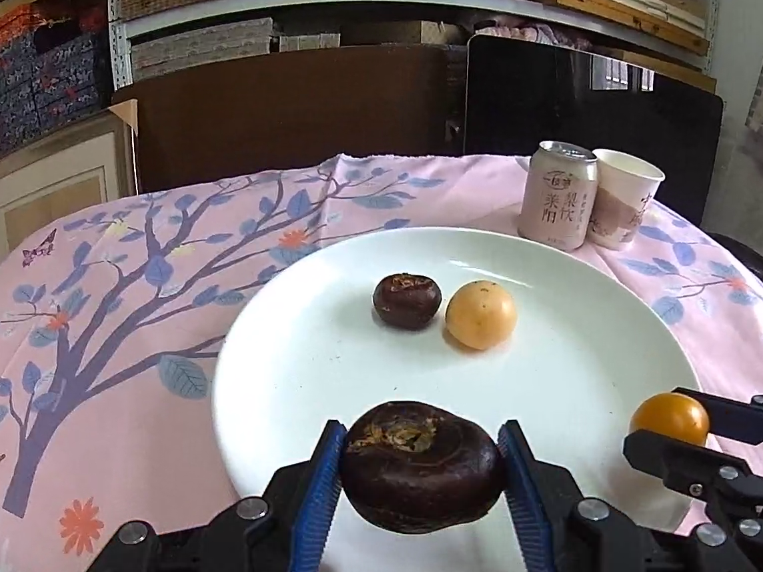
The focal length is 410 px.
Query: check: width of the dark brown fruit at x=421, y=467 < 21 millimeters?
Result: no
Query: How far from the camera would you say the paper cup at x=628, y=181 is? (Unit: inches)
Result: The camera is 12.4 inches from the paper cup at x=628, y=181.
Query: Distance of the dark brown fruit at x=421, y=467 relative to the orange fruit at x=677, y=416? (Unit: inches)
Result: 4.5 inches or so.
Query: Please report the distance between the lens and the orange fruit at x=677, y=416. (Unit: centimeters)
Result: I'd estimate 14.4 centimeters.
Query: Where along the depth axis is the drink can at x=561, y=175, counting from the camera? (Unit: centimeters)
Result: Roughly 31.4 centimeters.
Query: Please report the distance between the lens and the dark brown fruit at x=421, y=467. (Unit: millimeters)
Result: Roughly 100 millimeters from the viewpoint.
